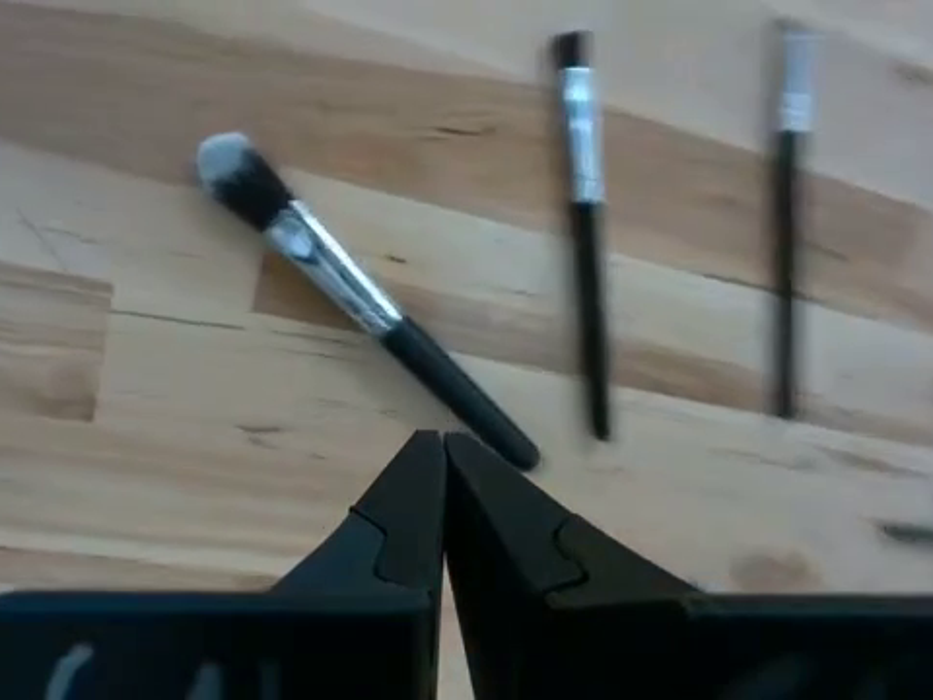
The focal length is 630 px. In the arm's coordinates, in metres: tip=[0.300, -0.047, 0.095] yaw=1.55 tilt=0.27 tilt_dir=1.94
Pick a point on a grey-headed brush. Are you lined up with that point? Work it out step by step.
Grey-headed brush: pixel (346, 292)
Spot straight below the gripper: (349, 343)
Error right in the image ~ 0.000 m
Error up in the image ~ 0.016 m
Image right, in the arm's axes = (cos(yaw), sin(yaw)) = (cos(1.55), sin(1.55)) = (0.021, 1.000)
Image up, in the arm's axes = (-sin(yaw), cos(yaw)) = (-1.000, 0.021)
Move = error right * image right + error up * image up = 0.000 * (0.021, 1.000) + 0.016 * (-1.000, 0.021) = (-0.016, 0.000) m
Target = tip + move = (0.300, -0.047) + (-0.016, 0.000) = (0.284, -0.047) m
Length of the move = sqrt((-0.016)**2 + 0.000**2) = 0.016 m
Lined up (within 0.02 m)? 0.016 < 0.02, so yes
